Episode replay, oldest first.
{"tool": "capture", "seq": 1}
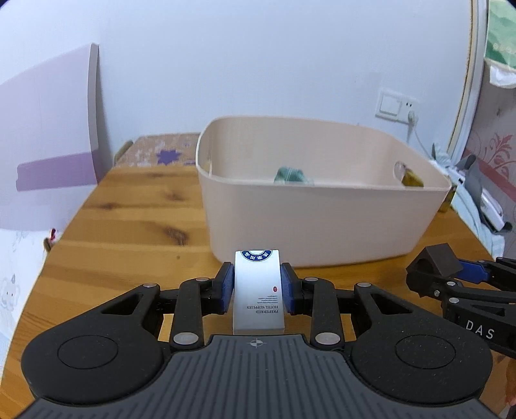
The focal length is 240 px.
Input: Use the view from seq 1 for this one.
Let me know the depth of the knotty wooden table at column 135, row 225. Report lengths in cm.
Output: Around 31.0 cm.
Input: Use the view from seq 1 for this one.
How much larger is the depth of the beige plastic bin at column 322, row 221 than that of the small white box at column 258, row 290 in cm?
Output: Around 7.7 cm.
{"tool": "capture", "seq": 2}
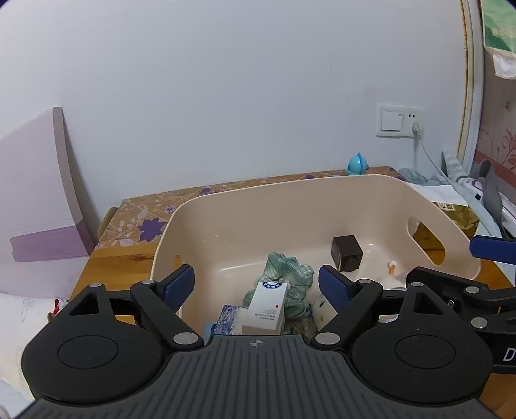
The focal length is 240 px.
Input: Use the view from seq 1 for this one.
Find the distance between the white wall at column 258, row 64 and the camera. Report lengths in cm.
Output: Around 52.6 cm.
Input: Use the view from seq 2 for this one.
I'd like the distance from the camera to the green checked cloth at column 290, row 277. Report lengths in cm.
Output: Around 26.4 cm.
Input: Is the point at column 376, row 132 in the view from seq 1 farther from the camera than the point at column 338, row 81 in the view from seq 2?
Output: No.
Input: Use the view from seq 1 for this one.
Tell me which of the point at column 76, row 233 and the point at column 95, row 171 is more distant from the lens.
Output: The point at column 95, row 171.
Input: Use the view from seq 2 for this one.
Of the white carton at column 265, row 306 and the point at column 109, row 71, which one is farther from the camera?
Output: The point at column 109, row 71.
